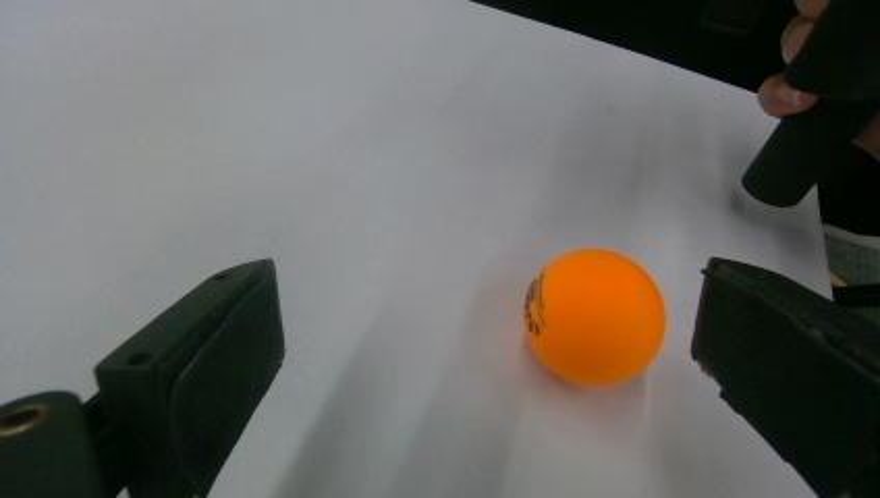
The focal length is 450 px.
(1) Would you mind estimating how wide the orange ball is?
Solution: 3.7 cm
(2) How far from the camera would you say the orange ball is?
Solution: 11.9 cm
